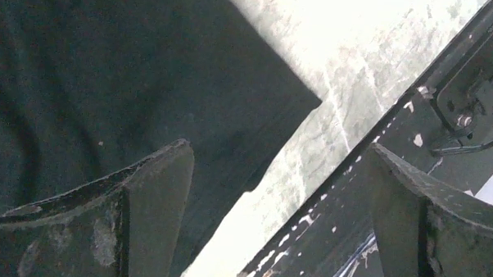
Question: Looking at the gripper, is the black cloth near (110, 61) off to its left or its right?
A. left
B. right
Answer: A. left

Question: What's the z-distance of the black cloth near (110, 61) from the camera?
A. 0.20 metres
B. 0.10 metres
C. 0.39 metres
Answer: A. 0.20 metres

